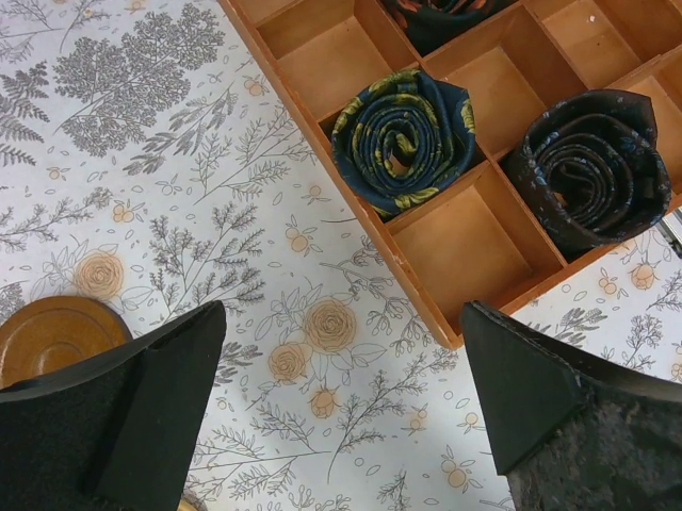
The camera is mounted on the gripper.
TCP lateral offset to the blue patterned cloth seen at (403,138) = 4.0 cm to the right
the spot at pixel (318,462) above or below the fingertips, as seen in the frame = below
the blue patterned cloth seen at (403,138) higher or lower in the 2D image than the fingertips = higher
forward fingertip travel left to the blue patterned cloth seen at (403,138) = 16.4 cm
